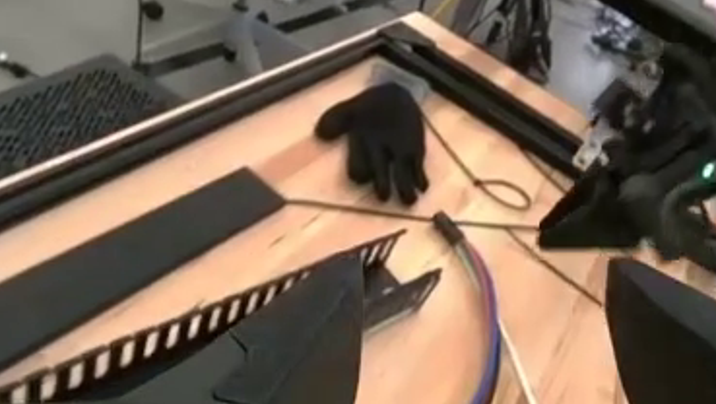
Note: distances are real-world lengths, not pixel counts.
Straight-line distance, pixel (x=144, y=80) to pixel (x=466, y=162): 597 mm.
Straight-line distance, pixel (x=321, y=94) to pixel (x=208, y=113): 147 mm.
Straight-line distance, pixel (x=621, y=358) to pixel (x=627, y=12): 1006 mm.
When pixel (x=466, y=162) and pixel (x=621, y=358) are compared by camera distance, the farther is pixel (x=466, y=162).
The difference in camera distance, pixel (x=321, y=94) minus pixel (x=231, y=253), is 202 mm.
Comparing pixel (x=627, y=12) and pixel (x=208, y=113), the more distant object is pixel (x=627, y=12).
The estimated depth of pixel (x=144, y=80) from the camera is 1042 mm.
